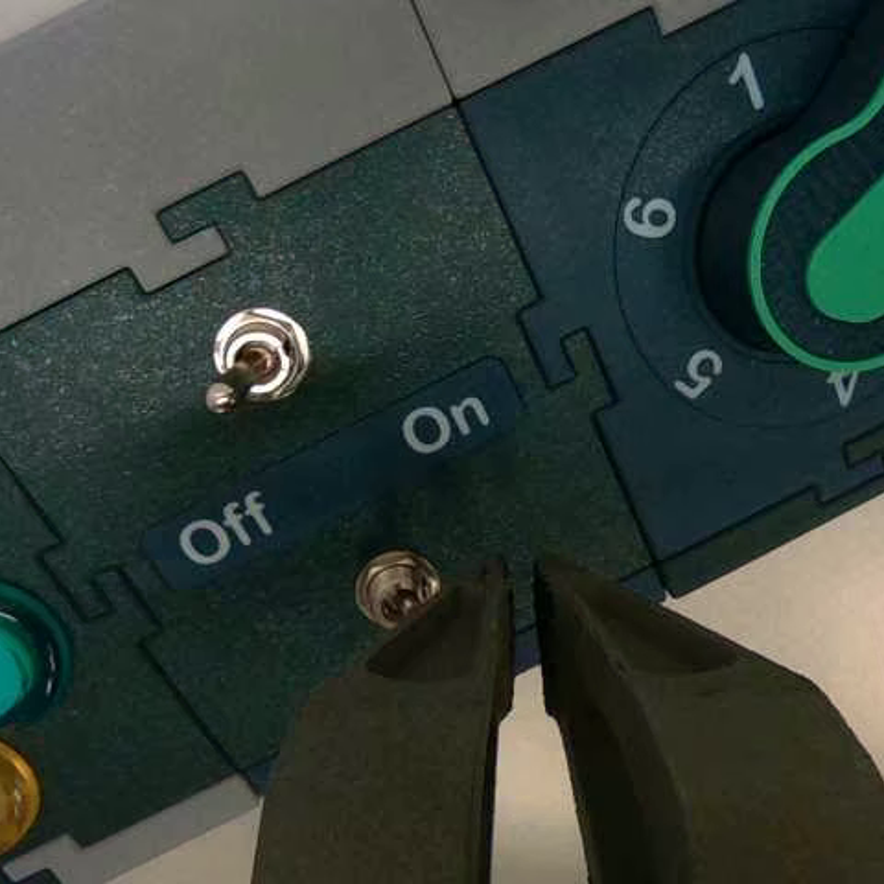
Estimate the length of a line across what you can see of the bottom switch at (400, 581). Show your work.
True size ≈ 1.6 cm
Opposite edges: (364, 614), (426, 559)
Apparent size = √((426 − 364)² + (614 − 559)²) = 83 px
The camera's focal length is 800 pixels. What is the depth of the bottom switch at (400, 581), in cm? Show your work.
Depth = focal length × true size ÷ apparent size = 800 × 1.6 ÷ 83 = 15.4 cm
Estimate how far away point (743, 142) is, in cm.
14.2
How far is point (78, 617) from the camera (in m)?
0.150
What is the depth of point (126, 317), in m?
0.135
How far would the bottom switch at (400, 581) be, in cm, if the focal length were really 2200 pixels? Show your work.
Depth = focal length × true size ÷ apparent size = 2200 × 1.6 ÷ 83 = 42.4 cm
